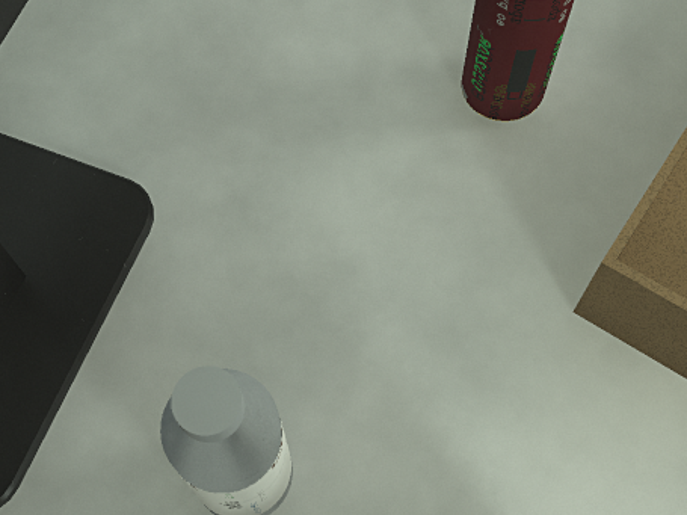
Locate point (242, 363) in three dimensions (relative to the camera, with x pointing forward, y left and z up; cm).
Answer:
(58.7, 5.9, -6.2)

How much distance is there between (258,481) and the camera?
0.471 meters

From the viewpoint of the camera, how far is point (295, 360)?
23.12 inches

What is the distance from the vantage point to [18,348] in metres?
0.581

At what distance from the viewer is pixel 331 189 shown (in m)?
0.631

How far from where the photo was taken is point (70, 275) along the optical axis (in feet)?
1.964

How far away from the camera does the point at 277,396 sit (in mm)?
579

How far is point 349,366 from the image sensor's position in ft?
1.921

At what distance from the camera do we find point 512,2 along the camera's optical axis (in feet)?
1.760

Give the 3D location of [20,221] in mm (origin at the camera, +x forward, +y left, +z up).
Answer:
(613, 200, 22)

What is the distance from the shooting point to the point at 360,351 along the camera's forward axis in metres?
0.589
